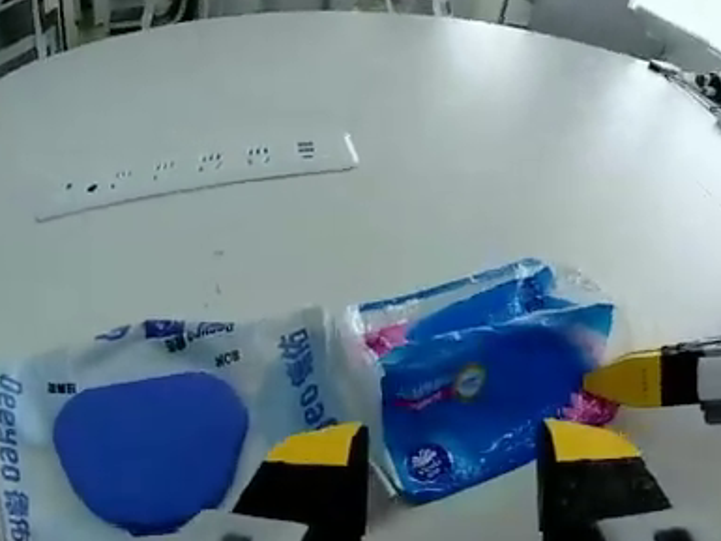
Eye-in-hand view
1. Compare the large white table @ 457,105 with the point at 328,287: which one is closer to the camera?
the point at 328,287
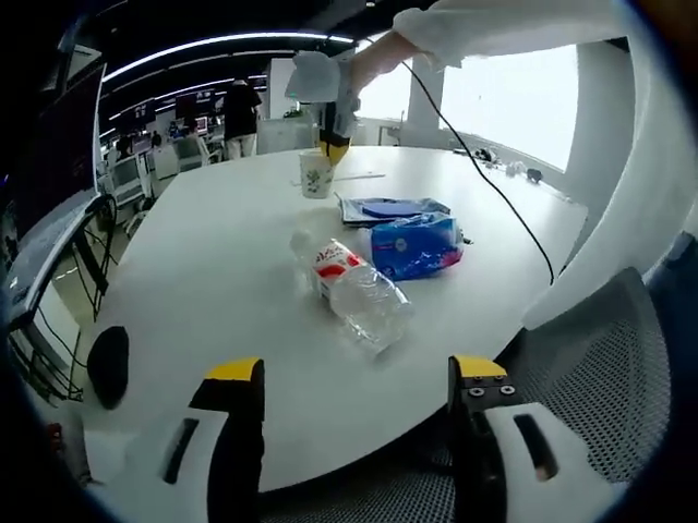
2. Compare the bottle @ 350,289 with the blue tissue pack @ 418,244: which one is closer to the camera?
the bottle
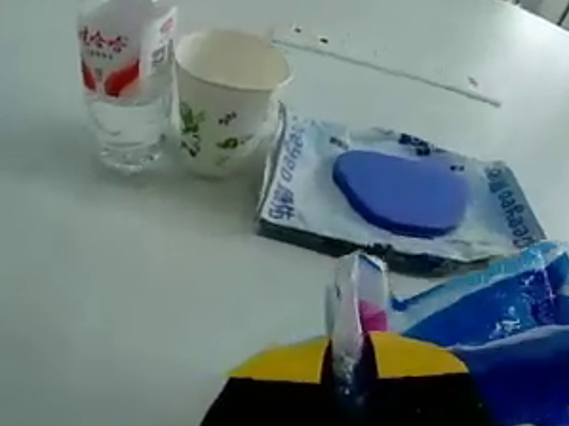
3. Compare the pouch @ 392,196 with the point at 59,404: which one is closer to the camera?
the point at 59,404
